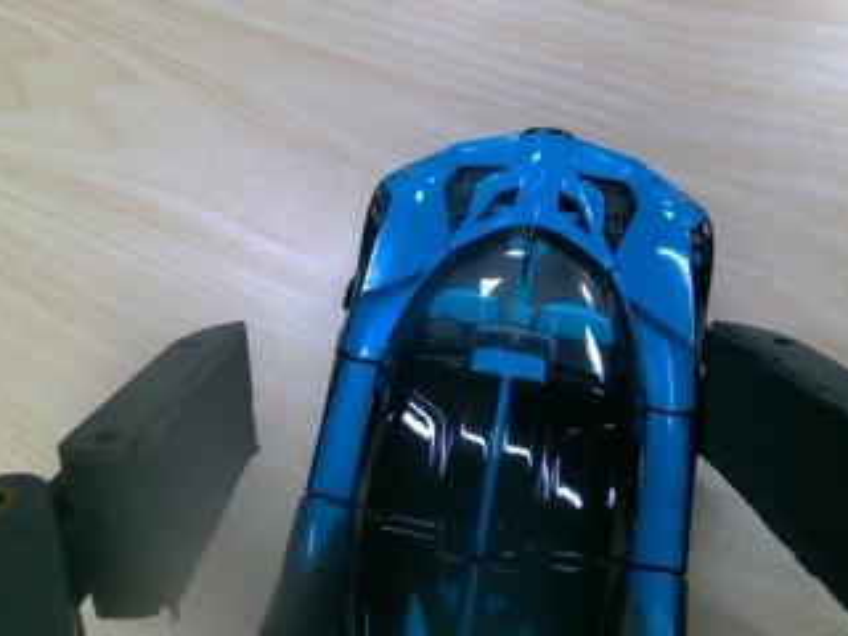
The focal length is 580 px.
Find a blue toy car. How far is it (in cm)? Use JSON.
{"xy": [491, 518], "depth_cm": 7.5}
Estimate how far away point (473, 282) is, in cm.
8.8
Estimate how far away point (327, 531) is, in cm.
7.8
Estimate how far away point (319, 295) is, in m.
0.139
